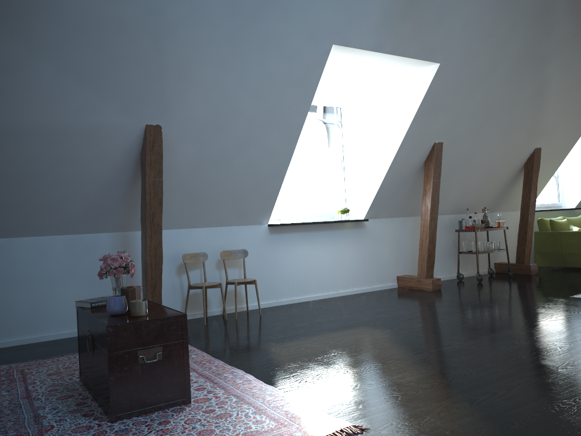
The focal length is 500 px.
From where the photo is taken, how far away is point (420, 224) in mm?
7145

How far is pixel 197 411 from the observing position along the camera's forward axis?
8.58ft

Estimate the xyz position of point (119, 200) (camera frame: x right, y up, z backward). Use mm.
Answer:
(-1602, 162, -4712)

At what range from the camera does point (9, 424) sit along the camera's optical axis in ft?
8.38

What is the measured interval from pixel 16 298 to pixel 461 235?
5933mm

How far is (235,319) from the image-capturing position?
5.12 m

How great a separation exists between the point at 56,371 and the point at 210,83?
2568 millimetres

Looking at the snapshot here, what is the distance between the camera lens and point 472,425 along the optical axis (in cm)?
227

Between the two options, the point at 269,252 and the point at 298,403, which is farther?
the point at 269,252

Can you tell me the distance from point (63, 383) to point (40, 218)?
1.79 meters

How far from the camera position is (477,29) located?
534 centimetres

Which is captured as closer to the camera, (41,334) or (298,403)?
(298,403)

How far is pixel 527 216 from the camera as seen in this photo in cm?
748

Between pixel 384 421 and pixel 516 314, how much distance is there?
2.81m

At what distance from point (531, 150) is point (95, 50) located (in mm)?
6153

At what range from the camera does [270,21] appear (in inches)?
167

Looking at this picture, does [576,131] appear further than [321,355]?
Yes

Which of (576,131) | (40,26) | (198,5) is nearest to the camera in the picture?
(40,26)

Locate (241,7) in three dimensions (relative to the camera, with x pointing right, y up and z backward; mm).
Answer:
(-395, 1693, -4053)

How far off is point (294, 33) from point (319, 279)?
117 inches

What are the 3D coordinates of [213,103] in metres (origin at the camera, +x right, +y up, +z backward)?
(-0.69, 1.02, -4.50)

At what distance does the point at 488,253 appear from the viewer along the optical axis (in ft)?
24.9

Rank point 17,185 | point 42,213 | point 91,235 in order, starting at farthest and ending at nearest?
1. point 91,235
2. point 42,213
3. point 17,185
